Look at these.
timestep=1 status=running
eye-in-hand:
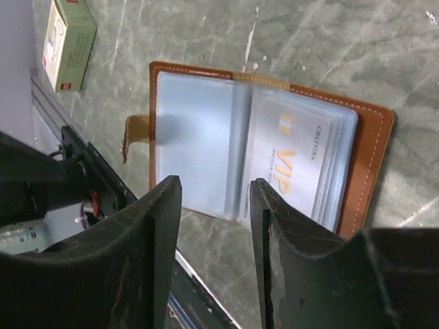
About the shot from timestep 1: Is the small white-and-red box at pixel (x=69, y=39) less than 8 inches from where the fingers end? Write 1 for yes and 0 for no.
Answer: 0
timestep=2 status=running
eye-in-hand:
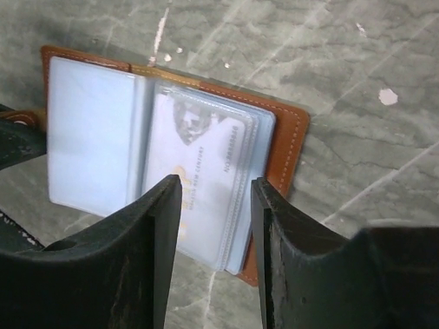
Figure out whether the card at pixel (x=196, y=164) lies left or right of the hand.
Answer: Left.
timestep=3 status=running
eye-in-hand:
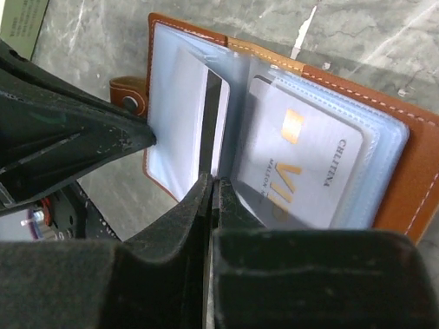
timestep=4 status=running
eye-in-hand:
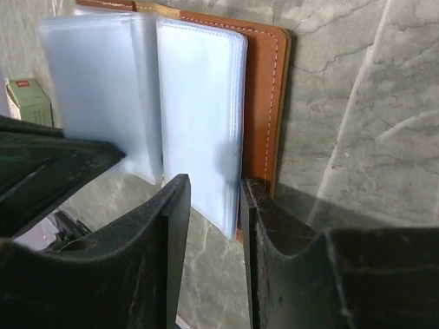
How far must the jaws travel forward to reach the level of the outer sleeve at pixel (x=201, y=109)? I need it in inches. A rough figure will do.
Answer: About 1 inch.
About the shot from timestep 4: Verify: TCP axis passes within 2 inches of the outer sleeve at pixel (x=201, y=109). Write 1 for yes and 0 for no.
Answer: 1
